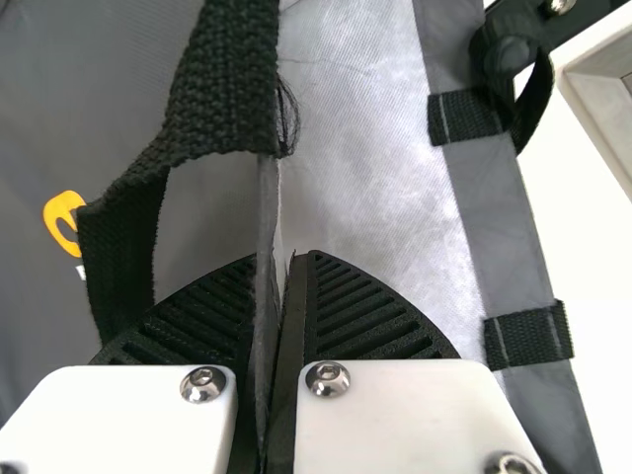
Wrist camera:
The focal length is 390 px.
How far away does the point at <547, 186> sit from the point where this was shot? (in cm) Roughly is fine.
About 36 centimetres.

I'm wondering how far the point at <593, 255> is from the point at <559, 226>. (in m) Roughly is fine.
About 0.04 metres.

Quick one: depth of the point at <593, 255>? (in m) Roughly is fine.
About 0.35 metres.

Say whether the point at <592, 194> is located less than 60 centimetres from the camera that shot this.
Yes.

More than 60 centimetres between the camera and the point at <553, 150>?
No.

